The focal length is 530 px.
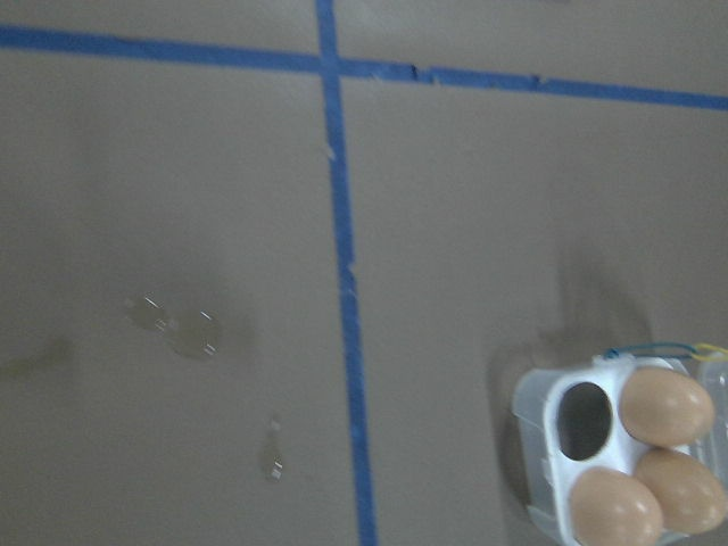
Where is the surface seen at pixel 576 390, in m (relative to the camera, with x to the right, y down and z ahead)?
(0.121, 0.066, 0.303)

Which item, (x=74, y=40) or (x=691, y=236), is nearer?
(x=74, y=40)

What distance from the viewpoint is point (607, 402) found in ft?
0.977

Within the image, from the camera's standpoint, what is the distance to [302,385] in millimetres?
265

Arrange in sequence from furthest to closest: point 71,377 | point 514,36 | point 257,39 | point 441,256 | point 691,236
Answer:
1. point 691,236
2. point 514,36
3. point 441,256
4. point 257,39
5. point 71,377

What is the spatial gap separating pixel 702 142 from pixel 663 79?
5.3cm

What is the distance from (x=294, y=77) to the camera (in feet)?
0.885

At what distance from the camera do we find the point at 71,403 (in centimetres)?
23.2

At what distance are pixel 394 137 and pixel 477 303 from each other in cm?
10.4

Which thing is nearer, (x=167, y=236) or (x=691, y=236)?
(x=167, y=236)

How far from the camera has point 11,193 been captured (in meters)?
0.227

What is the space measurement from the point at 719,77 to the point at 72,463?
46.2 centimetres

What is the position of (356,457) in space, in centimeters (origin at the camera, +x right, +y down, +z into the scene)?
(-0.4, 9.4, 27.3)

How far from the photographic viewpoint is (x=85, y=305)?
235 millimetres

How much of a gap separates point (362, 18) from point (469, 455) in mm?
245

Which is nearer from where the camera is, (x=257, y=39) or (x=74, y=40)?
(x=74, y=40)

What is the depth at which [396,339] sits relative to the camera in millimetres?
284

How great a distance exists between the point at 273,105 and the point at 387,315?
0.123 m

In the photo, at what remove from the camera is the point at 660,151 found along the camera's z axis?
1.154ft

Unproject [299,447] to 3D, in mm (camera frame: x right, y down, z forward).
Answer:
(-32, 85, 263)

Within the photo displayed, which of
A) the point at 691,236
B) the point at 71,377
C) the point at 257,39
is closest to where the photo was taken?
the point at 71,377

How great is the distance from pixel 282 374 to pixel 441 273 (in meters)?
0.103

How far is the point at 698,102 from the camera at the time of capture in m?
0.365
